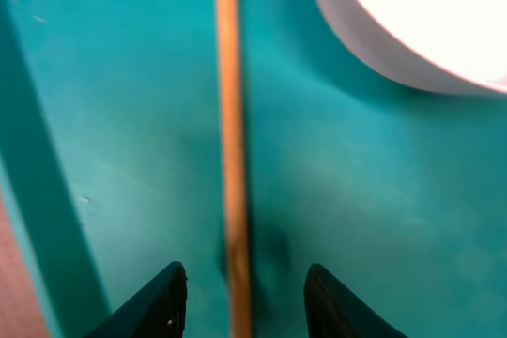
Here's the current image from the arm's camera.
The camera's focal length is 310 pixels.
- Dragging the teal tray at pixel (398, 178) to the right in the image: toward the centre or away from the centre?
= away from the centre
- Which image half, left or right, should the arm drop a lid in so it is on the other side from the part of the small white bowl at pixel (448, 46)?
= left
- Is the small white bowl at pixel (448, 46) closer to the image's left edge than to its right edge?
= no
